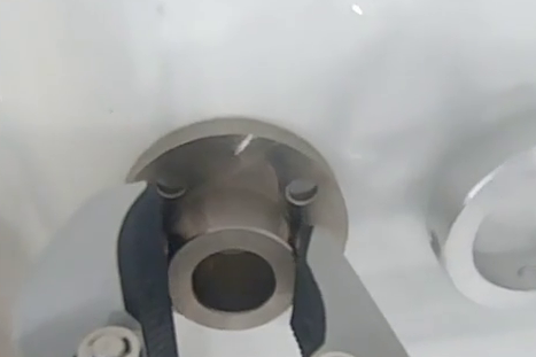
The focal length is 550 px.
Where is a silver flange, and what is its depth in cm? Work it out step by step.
Pixel: (241, 184)
Opposite edges: (211, 120), (280, 312)
Size in the image = sqrt((280 - 211)^2 + (312 - 120)^2) = 204 px
Actual size ≈ 4.7 cm
Distance from the camera = focal length * actual size / size in the image = 550 * 4.7 / 204 = 12.7 cm
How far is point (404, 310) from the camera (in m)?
0.154
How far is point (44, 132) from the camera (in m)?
0.120
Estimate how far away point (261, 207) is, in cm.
12.1
